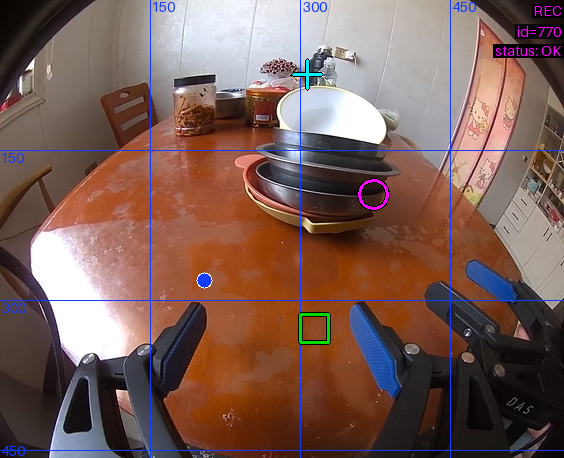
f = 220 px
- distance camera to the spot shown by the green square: 14.3 cm
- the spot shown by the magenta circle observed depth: 17.2 cm
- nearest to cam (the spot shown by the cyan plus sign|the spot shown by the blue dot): the spot shown by the blue dot
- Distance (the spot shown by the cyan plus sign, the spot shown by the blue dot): 51.3 cm
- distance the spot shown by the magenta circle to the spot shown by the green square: 12.1 cm
